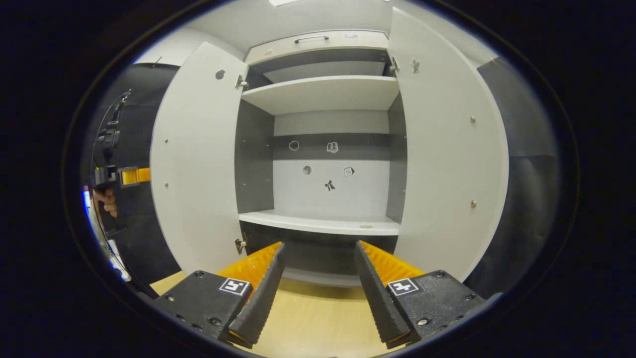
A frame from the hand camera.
How far is the surface at (252, 293) from me, looking through this camera?
Answer:
~0.061 meters
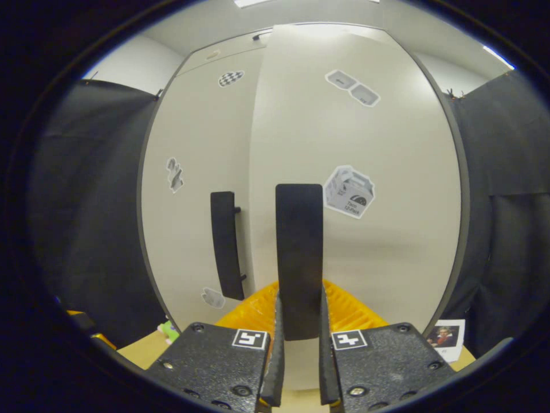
How far is the surface at (271, 77) from me, looking through this camera?
Answer:
~0.152 meters
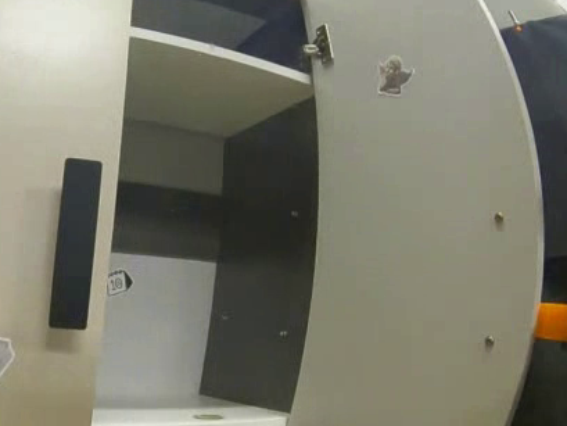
How far is the surface at (454, 218) from me, looking through this camera?
Answer:
~0.351 meters
